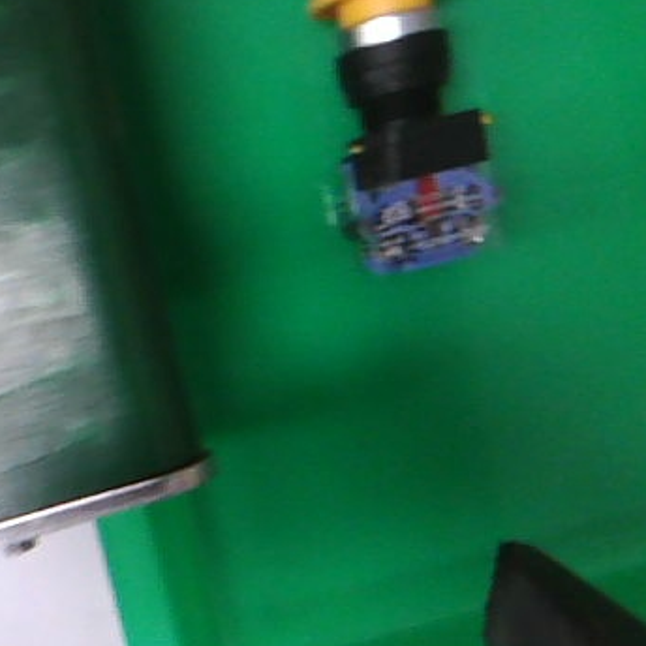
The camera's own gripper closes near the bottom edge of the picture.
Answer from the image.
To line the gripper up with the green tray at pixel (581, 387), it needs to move eleven centimetres to the right.
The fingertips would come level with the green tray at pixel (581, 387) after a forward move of sixteen centimetres.
